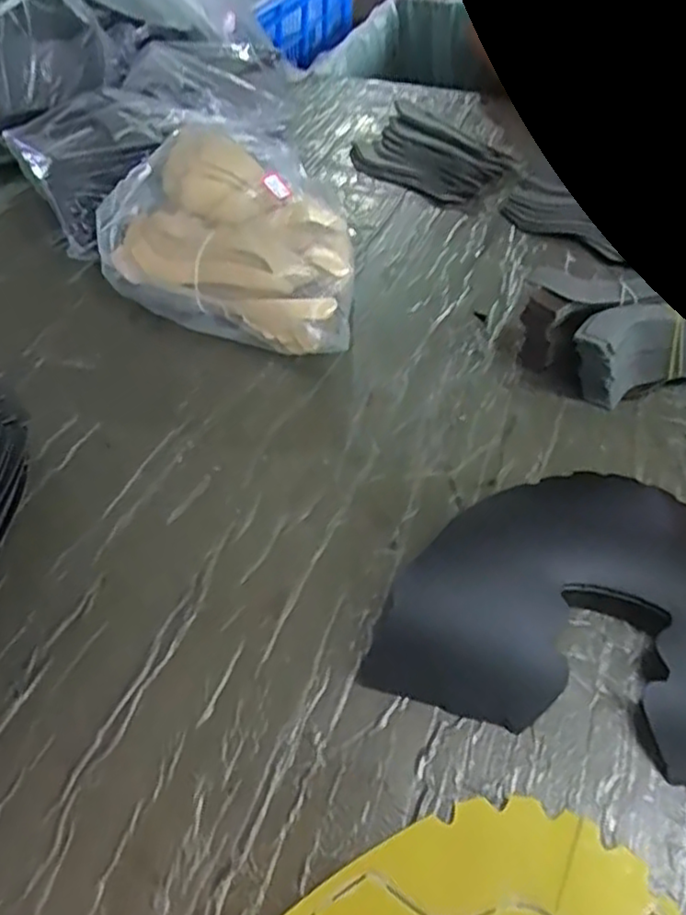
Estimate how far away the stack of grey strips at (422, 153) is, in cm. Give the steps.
Opposite edges: (394, 107), (514, 172)
Actual size ≈ 16.7 cm
Size in pixels = √((514 - 394)² + (172 - 107)²) = 136 px
Focal length ≈ 680 px
Depth = focal length × actual size / size in pixels = 680 × 16.7 / 136 = 83.5 cm
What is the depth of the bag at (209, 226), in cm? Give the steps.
Opposite edges: (97, 240), (350, 240)
Actual size ≈ 24.1 cm
Size in pixels = 350 - 97 = 253 px
Depth = focal length × actual size / size in pixels = 680 × 24.1 / 253 = 64.8 cm
